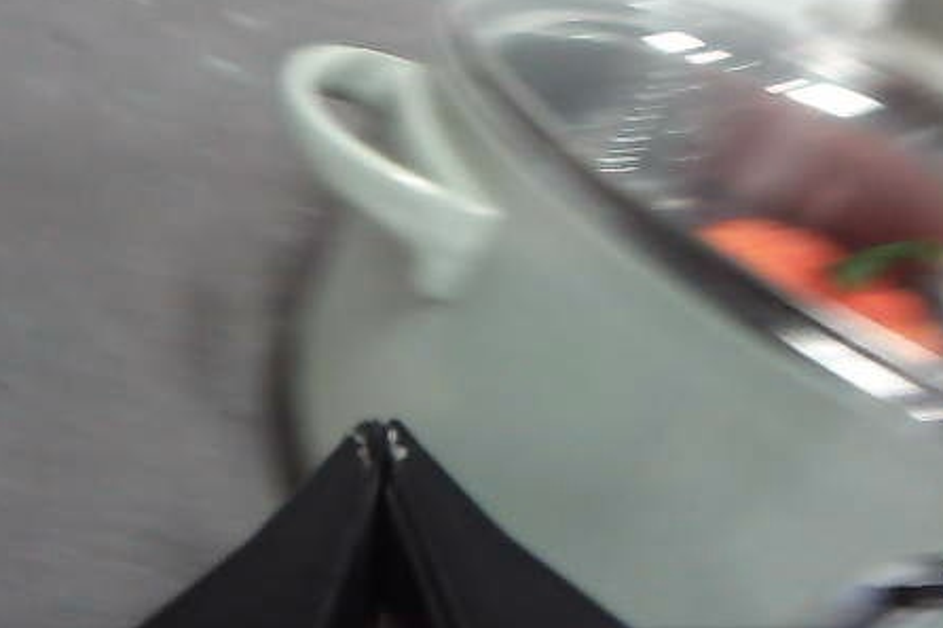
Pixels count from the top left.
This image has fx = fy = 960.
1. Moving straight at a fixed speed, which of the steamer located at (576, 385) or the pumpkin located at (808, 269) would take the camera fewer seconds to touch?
the steamer
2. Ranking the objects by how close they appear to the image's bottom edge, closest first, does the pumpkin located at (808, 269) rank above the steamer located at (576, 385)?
no
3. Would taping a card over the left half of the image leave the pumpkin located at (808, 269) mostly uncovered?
yes
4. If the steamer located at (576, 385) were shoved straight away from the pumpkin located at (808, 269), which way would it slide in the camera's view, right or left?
left
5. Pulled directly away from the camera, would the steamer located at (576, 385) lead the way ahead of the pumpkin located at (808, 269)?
no
